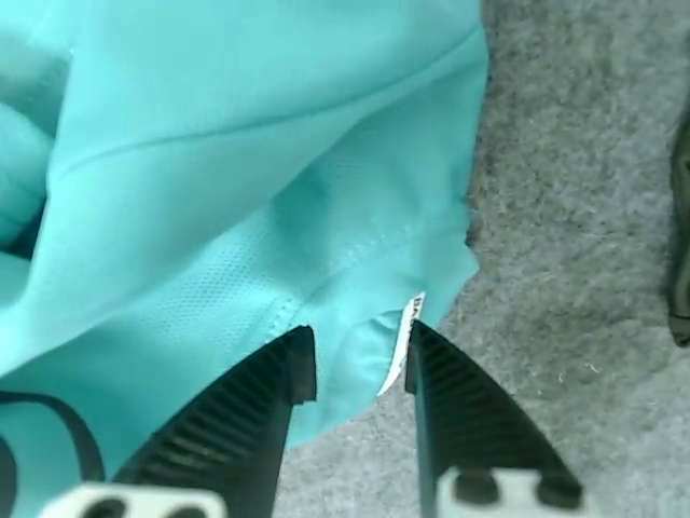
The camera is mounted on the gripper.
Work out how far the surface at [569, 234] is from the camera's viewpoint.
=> about 15.9 cm
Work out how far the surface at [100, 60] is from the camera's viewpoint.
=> about 7.5 cm
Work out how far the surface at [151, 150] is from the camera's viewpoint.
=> about 7.5 cm
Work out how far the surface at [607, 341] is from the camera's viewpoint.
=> about 18.1 cm
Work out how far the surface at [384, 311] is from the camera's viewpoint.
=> about 13.5 cm
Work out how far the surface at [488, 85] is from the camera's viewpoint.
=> about 13.6 cm
